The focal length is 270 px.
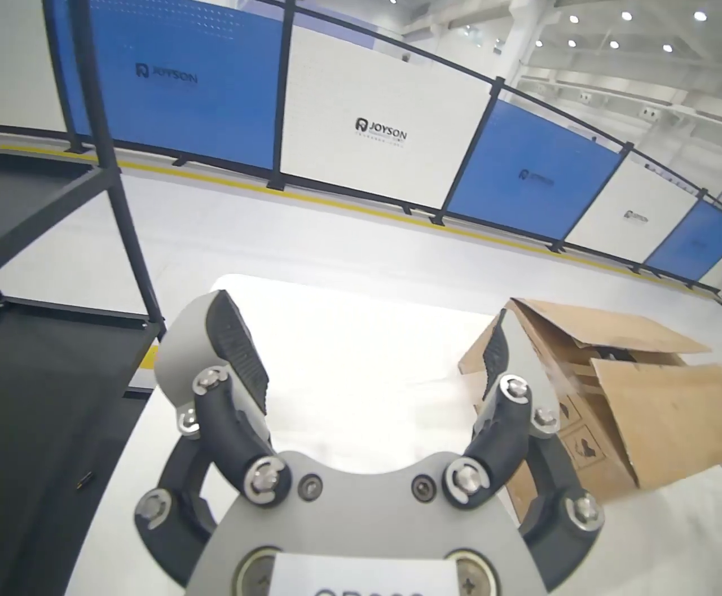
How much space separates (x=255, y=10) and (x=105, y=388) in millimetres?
2247

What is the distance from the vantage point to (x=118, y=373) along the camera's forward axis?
50.6 centimetres

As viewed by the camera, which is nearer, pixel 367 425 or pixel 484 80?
pixel 367 425

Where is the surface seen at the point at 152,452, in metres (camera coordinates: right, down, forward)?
(-0.229, 0.164, 0.271)

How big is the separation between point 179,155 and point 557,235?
354.5 cm

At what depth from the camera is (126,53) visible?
154.4cm

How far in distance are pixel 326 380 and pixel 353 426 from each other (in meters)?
0.074

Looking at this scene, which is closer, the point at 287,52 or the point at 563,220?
the point at 287,52

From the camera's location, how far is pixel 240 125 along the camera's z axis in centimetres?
191.2

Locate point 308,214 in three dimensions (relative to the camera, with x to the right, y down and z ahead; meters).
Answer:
(-0.448, -0.635, 2.037)

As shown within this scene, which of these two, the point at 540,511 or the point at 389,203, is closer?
the point at 540,511

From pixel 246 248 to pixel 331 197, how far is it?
1063mm

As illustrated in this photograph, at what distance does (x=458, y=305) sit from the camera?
1.708 metres

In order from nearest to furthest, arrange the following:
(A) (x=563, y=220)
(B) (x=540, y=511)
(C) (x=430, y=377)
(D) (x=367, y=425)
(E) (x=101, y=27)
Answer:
(B) (x=540, y=511), (D) (x=367, y=425), (C) (x=430, y=377), (E) (x=101, y=27), (A) (x=563, y=220)

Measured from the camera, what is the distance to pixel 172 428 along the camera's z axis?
293 millimetres

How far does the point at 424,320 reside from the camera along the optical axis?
0.539 metres

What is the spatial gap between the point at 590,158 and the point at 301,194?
8.263 ft

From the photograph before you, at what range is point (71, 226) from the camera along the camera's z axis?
129.6 cm

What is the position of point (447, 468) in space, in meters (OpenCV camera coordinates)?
(0.018, 0.039, 0.060)

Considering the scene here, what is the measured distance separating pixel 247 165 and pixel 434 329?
2218mm

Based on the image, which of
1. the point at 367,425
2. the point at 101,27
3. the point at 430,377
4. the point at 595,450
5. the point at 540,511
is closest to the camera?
the point at 540,511

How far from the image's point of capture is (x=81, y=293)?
1052mm

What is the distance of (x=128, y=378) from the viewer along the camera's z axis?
0.506 m
